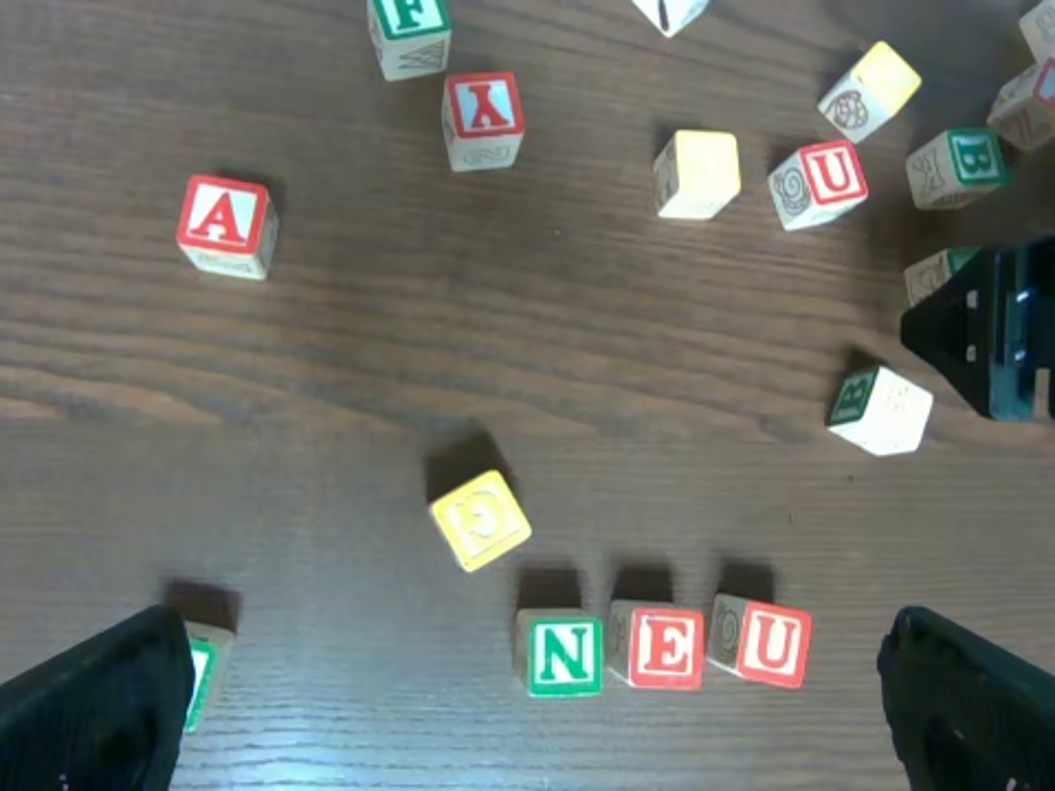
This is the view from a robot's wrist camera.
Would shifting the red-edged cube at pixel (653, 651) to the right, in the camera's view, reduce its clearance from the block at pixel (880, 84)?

yes

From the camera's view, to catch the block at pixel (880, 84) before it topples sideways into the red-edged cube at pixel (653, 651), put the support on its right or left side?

left

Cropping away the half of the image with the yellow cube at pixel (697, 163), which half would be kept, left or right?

left

